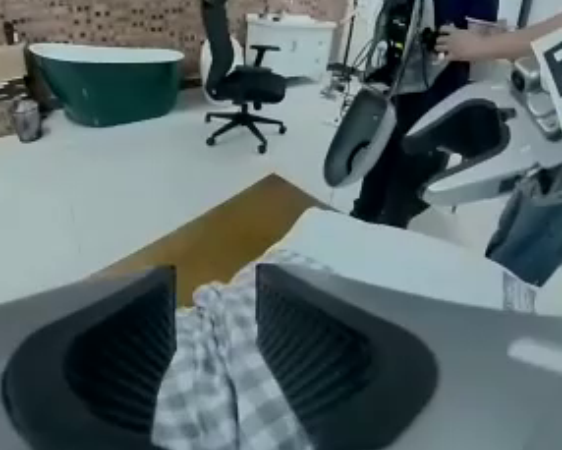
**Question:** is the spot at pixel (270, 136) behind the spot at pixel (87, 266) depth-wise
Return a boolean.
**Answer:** True

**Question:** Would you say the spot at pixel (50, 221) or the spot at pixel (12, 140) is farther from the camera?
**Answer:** The spot at pixel (12, 140)

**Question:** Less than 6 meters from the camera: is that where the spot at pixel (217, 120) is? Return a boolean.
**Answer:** True

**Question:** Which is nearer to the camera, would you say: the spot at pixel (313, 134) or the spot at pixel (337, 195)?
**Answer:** The spot at pixel (337, 195)

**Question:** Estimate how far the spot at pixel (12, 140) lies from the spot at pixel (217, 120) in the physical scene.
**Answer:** ~1.70 meters

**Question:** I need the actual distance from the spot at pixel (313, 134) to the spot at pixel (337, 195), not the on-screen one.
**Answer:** ~0.79 meters

